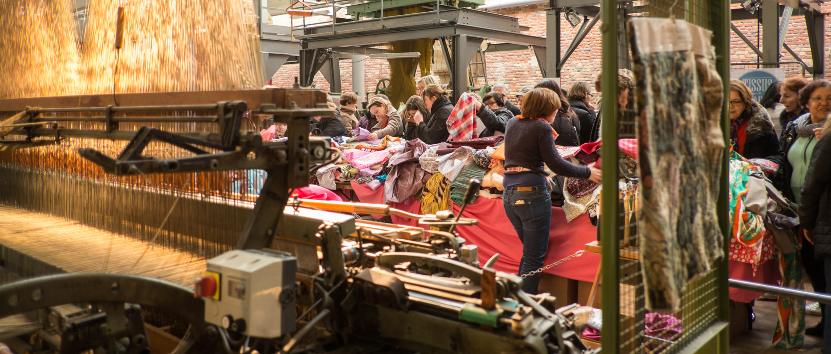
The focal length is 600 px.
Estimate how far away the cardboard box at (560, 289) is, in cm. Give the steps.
Endpoints: (538, 289), (577, 289)
Physical size ≈ 25.6 cm
Size in the image = 577 - 538 = 39 px
Depth = focal length * physical size / size in the image = 600 * 25.6 / 39 = 393.8 cm
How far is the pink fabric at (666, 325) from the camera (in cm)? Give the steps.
Endpoints: (645, 323), (682, 330)
Physical size ≈ 15.9 cm
Size in the image = sqrt((682 - 645)^2 + (330 - 323)^2) = 38 px
Depth = focal length * physical size / size in the image = 600 * 15.9 / 38 = 251.1 cm
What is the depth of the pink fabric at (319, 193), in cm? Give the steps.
Endpoints: (290, 195), (342, 199)
Physical size ≈ 34.1 cm
Size in the image = sqrt((342 - 290)^2 + (199 - 195)^2) = 52 px
Depth = focal length * physical size / size in the image = 600 * 34.1 / 52 = 393.5 cm
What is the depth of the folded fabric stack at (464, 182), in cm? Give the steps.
Endpoints: (481, 166), (452, 200)
Physical size ≈ 32.4 cm
Size in the image = sqrt((481 - 452)^2 + (200 - 166)^2) = 45 px
Depth = focal length * physical size / size in the image = 600 * 32.4 / 45 = 432.0 cm
